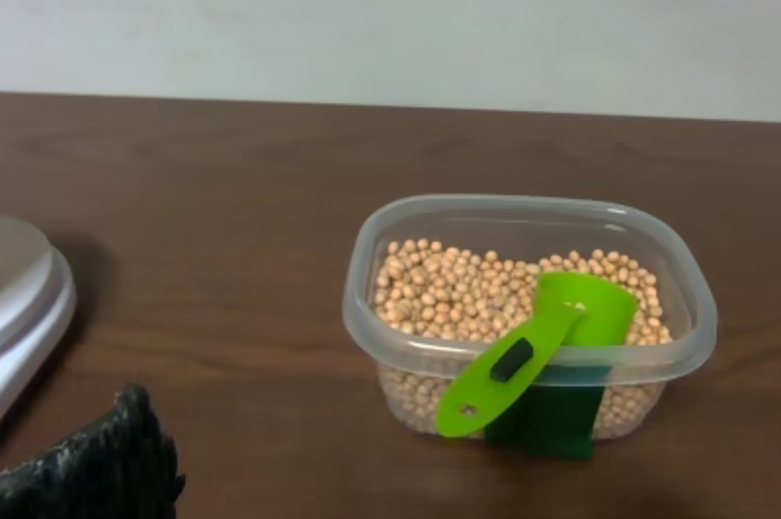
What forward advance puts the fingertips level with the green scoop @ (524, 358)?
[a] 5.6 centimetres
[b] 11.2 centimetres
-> [b]
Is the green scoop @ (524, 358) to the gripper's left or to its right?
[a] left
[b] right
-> [b]
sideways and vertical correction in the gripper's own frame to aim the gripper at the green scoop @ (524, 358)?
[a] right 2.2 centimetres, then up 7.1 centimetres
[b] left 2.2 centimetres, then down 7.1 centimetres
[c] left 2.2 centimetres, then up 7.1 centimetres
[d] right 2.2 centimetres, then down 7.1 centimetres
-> [d]
